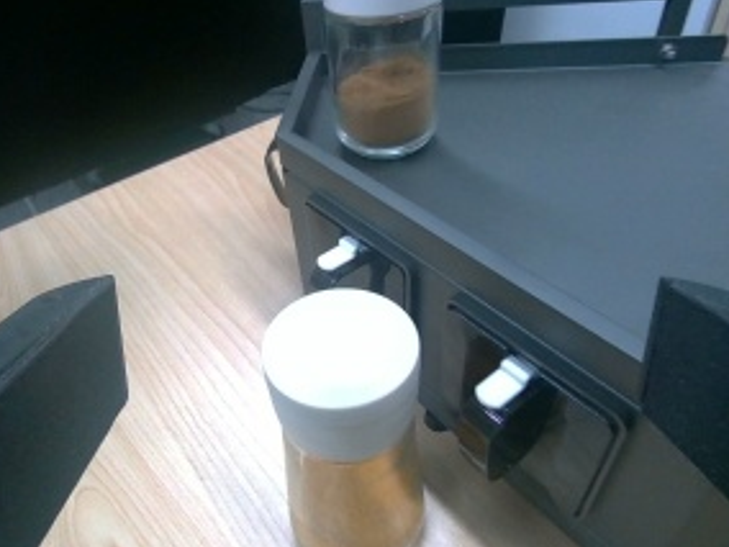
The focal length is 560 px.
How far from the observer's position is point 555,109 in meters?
0.359

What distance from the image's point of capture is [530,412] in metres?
0.226

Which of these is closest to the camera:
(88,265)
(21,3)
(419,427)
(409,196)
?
(409,196)

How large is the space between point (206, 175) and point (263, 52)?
4.383 feet

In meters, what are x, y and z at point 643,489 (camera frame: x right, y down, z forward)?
(0.103, 0.080, 0.214)

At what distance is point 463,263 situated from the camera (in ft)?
0.759

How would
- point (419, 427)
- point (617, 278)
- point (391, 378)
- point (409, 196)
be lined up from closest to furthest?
1. point (391, 378)
2. point (617, 278)
3. point (409, 196)
4. point (419, 427)

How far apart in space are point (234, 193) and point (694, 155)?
39.1 cm

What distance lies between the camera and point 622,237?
0.853ft

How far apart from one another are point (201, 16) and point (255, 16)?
0.593 feet

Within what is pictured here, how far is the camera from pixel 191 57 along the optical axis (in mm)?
1614

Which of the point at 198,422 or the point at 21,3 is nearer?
the point at 198,422

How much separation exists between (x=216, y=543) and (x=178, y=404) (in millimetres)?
99

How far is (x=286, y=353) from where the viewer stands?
0.672 feet

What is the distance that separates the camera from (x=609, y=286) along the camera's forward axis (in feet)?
0.778

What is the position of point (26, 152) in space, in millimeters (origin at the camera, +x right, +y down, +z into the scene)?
(-913, -326, 1438)

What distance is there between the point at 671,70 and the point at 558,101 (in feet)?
0.294

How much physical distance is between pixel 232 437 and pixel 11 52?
1412 mm

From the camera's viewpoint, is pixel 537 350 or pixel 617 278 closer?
pixel 537 350

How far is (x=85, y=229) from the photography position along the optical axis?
52.0 centimetres

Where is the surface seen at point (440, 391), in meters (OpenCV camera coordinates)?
(0.039, 0.062, 0.298)

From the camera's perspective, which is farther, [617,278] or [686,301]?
[617,278]

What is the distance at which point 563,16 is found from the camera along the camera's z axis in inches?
67.70
